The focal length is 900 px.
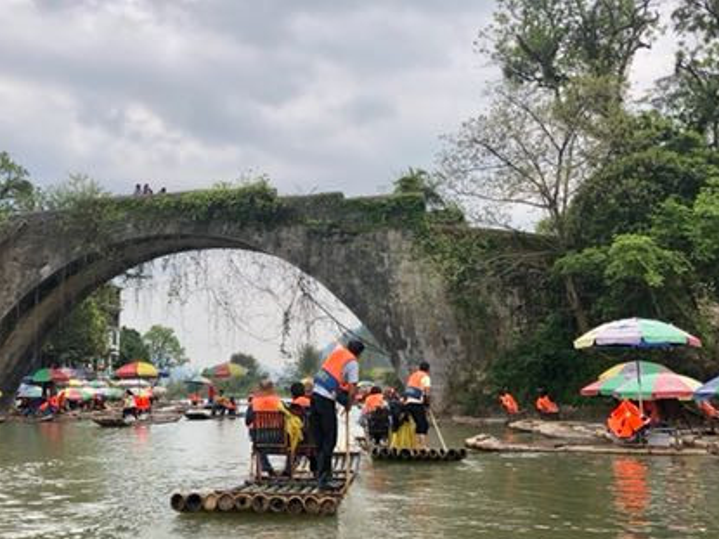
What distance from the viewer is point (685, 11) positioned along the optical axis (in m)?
26.3

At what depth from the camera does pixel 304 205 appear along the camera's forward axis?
23.9 m

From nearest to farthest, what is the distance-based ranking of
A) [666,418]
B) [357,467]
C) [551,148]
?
[357,467] < [666,418] < [551,148]

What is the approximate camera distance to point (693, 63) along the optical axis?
2609cm

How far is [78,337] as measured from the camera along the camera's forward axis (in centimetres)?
4093

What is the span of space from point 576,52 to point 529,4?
214 centimetres

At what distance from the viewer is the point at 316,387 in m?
8.36

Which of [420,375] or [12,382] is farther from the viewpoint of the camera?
[12,382]

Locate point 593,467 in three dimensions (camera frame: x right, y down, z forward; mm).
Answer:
(2989, 2551, 12258)

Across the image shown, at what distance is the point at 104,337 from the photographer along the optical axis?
149 ft

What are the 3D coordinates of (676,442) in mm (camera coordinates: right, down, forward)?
(4837, 2664, 14760)

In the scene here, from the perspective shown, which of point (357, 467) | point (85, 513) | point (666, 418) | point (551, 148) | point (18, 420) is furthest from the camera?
point (18, 420)

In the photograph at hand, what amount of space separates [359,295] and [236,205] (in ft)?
13.5

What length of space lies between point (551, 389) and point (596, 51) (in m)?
11.3

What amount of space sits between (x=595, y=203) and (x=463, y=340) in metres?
4.43

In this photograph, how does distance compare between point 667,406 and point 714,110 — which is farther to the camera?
point 714,110

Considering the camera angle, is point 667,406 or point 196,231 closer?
point 667,406

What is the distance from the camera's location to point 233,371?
37.9m

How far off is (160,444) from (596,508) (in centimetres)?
1077

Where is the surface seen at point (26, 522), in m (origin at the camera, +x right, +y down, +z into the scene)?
(-2.88, 2.20, 7.62)

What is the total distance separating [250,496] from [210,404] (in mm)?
23704

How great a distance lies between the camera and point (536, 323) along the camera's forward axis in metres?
22.6

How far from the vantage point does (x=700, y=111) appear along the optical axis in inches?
1006
